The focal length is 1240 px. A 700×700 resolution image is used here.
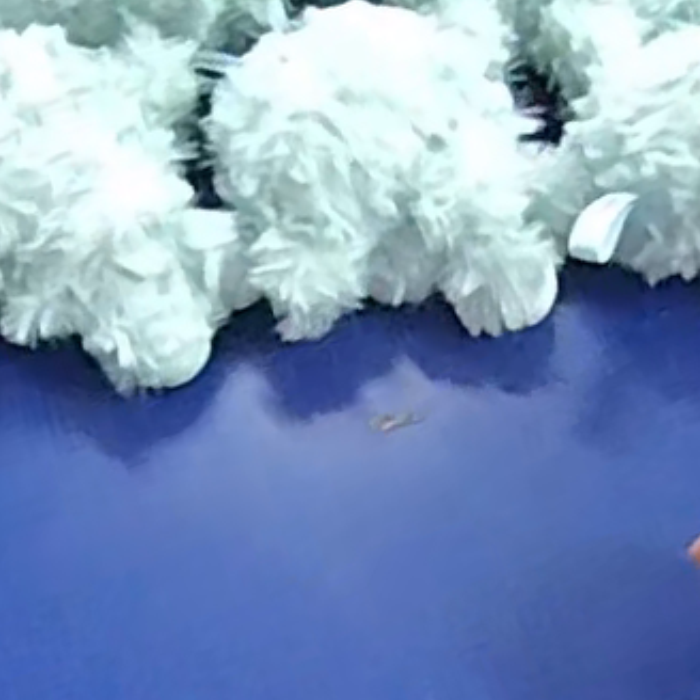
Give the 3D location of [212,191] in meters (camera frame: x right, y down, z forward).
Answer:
(-0.047, -0.054, 0.425)

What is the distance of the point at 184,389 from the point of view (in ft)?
1.345

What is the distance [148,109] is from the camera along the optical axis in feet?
1.364

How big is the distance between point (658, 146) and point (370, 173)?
0.091 meters

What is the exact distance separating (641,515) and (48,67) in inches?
9.26

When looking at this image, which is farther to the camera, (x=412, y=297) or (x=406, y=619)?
(x=412, y=297)

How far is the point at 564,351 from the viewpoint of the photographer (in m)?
0.413

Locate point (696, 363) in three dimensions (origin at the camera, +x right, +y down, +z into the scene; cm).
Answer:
(11.5, 0.5, 41.2)

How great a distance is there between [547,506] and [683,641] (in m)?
0.058

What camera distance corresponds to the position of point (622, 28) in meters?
0.447

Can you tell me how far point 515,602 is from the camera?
1.228 feet

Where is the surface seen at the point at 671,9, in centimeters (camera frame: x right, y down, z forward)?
(11.8, -12.5, 46.0)

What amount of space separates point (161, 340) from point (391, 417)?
8.0 centimetres

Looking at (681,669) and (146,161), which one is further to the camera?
(146,161)

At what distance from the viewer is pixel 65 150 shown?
1.290ft

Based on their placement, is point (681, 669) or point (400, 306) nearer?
point (681, 669)

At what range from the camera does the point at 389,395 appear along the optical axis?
0.413 m

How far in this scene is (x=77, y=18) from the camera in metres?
0.443

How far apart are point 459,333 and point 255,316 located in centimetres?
7.0

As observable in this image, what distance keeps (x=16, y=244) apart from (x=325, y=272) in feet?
0.323

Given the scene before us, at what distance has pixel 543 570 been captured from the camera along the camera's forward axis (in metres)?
0.378
